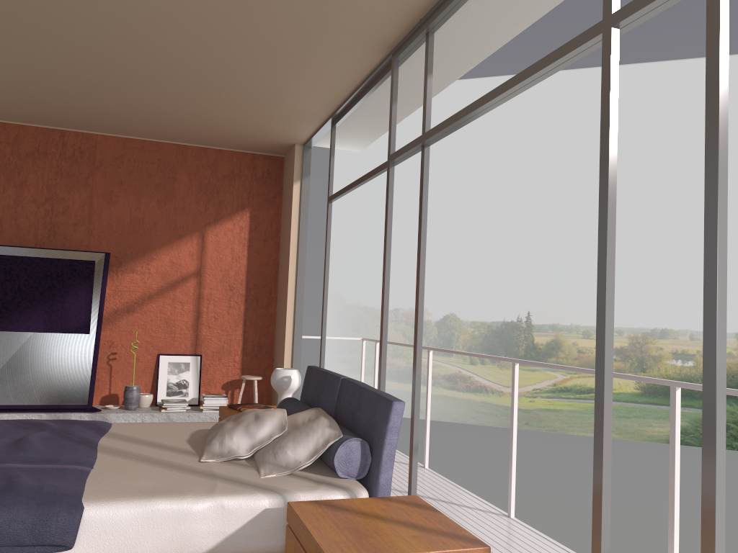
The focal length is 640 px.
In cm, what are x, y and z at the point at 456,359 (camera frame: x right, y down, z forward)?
(318, 302, 2321)

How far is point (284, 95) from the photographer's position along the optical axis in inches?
213

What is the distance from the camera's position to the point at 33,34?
4403 millimetres

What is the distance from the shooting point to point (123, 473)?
2.85 meters

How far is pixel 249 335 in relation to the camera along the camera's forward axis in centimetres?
725

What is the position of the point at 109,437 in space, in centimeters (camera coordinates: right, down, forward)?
(-147, 91, 362)

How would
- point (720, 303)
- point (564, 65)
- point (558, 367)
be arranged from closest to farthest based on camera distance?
point (720, 303)
point (564, 65)
point (558, 367)

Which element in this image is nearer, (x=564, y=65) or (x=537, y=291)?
(x=564, y=65)

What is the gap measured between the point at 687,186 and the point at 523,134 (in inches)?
225

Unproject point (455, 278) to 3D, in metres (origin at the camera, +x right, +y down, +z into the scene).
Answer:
(3.16, 0.07, 23.46)

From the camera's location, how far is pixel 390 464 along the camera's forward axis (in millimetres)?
2884

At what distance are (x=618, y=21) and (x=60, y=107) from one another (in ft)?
17.7

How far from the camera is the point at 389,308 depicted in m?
24.3

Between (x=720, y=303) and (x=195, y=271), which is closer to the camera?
(x=720, y=303)

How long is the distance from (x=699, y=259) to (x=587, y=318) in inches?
156

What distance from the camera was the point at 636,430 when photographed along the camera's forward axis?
20.9 meters

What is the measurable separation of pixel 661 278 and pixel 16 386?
19.8 metres

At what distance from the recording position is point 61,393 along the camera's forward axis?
616cm

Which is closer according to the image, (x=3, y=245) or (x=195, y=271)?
(x=3, y=245)

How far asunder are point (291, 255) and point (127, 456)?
152 inches

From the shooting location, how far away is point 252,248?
7.30m

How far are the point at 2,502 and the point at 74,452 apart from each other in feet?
2.68

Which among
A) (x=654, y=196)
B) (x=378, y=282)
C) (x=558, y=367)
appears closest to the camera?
(x=558, y=367)
